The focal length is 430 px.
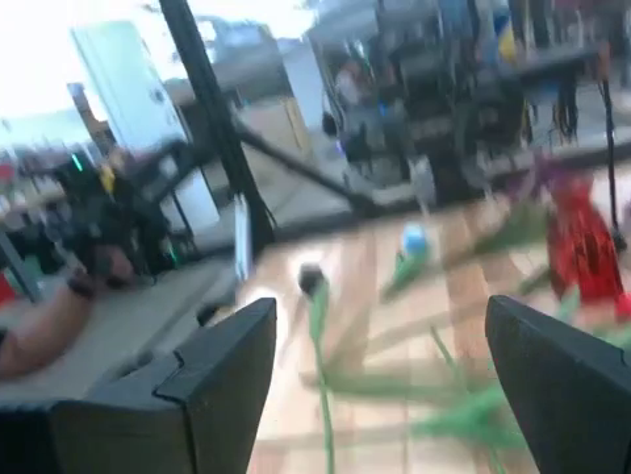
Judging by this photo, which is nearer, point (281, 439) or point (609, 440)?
point (609, 440)

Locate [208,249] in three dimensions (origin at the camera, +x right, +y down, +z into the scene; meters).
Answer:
(-0.219, 0.026, 0.895)

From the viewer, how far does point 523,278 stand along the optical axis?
0.440m

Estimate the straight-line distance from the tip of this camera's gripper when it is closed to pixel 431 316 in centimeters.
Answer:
34.8

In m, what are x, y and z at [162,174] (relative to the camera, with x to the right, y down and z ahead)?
(-0.312, -0.128, 0.894)

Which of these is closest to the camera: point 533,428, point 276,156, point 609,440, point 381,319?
point 609,440

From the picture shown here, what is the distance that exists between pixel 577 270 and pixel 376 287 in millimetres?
233

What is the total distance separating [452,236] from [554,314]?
0.240m

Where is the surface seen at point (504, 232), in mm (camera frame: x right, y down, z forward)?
(243, -6, 534)

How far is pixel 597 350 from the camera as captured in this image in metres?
0.071

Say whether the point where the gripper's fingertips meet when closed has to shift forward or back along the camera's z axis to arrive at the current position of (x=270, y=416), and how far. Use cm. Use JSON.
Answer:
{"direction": "forward", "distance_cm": 26.9}

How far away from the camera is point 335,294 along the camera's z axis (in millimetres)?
555

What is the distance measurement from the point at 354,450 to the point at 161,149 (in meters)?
0.758

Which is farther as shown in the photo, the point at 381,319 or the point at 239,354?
the point at 381,319

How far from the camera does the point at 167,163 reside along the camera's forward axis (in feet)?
2.959

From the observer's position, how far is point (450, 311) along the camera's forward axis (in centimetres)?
43.1

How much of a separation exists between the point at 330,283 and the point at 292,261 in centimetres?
14.1

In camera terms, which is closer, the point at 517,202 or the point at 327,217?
the point at 517,202

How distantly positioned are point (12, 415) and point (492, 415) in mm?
317

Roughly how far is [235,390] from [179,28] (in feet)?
2.448

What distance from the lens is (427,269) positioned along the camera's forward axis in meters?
0.532

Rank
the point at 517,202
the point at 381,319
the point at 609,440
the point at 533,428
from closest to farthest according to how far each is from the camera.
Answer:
the point at 609,440, the point at 533,428, the point at 381,319, the point at 517,202

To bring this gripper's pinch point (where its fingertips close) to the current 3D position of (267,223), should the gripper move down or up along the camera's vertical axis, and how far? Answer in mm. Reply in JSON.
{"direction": "up", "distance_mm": 45}

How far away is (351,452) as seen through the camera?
0.309 metres

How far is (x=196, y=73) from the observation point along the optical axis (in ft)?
2.359

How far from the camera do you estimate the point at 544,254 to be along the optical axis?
468mm

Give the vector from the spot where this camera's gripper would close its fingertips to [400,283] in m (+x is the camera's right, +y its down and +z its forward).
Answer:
(0.087, 0.038, 0.410)
